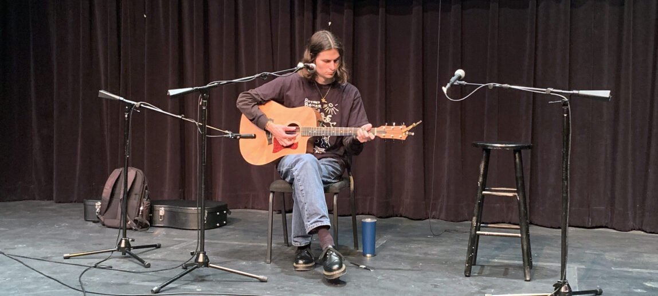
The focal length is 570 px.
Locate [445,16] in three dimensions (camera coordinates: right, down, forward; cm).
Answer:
(94, -106, 459)

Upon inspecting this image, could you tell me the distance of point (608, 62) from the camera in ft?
13.9

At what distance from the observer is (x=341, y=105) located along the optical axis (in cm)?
354

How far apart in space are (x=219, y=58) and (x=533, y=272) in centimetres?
330

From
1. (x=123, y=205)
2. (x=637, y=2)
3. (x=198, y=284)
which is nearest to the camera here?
(x=198, y=284)

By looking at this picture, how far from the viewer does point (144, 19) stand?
5.31 m

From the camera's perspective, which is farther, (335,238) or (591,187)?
(591,187)

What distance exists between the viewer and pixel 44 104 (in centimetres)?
566

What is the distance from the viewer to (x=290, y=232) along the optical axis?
4164 millimetres

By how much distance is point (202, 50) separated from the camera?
513cm

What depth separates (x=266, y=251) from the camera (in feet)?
11.4

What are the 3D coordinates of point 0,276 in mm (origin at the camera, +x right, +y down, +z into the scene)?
(-1685, 660, 2918)

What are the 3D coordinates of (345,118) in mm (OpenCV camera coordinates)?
(105, -183, 3537)

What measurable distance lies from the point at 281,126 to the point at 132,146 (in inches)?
101

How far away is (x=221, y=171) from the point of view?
5.10 meters

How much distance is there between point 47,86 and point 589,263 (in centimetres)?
506

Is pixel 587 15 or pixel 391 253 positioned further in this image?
pixel 587 15

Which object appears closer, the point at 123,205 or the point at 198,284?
the point at 198,284

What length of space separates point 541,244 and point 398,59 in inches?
73.5

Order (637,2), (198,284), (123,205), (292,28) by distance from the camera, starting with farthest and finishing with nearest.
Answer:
(292,28) > (637,2) > (123,205) > (198,284)

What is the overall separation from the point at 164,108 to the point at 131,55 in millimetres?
582

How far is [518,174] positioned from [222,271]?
1622 millimetres

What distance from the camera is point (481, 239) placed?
154 inches
